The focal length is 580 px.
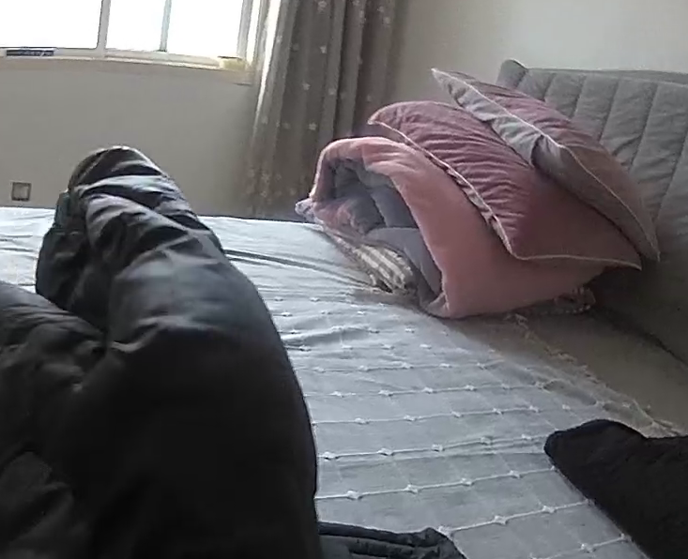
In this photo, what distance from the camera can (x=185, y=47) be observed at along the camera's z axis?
93.02 inches

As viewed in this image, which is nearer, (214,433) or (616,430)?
(214,433)

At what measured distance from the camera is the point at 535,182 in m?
1.06

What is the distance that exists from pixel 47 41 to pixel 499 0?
181.8cm

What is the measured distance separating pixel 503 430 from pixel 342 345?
0.938 ft

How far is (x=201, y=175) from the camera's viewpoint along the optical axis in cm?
247.3

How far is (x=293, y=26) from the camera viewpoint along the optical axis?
2301 mm

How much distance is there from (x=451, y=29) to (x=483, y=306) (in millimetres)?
1533

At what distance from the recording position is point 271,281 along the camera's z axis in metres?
1.11

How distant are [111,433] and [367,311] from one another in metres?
0.97

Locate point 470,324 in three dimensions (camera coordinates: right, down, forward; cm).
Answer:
(24.9, 8.4, 110.4)

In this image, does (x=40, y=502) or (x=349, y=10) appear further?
(x=349, y=10)

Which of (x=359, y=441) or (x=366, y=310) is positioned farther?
(x=366, y=310)

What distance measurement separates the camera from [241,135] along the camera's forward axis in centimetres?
249.5

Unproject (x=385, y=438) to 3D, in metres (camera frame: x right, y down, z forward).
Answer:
(0.050, 0.177, 0.632)

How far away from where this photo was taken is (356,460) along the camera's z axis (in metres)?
0.57

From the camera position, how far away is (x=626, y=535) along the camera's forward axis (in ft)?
1.71
